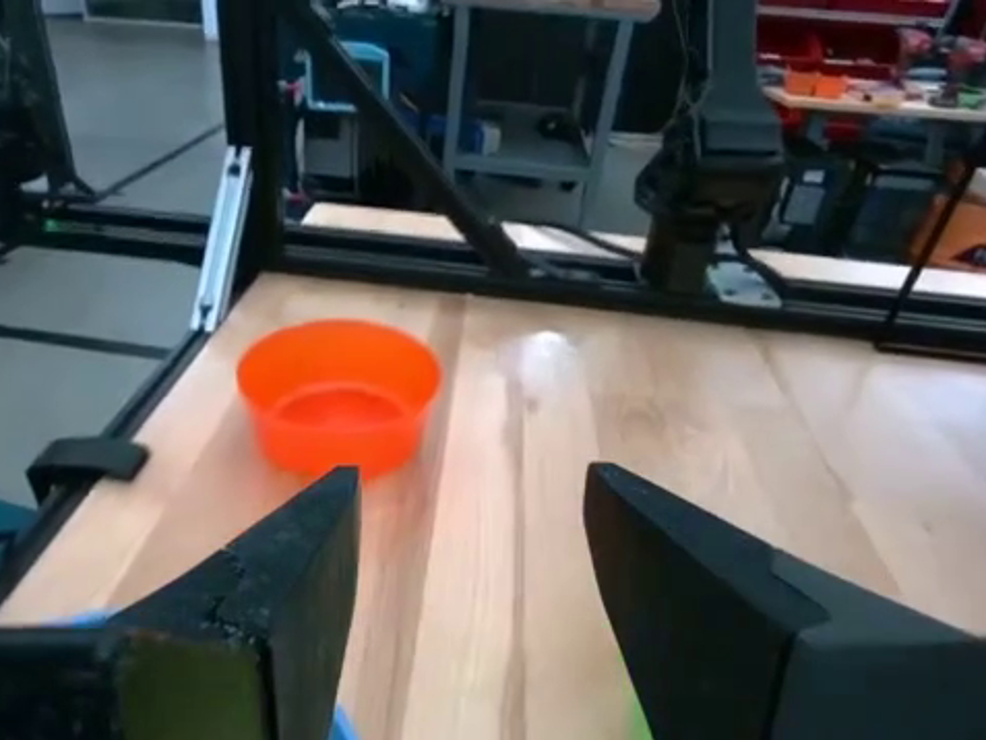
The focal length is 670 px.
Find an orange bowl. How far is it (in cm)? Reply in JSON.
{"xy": [335, 375], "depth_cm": 43.1}
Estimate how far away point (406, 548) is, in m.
0.328
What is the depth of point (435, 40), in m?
2.266
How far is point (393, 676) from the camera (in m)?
0.270
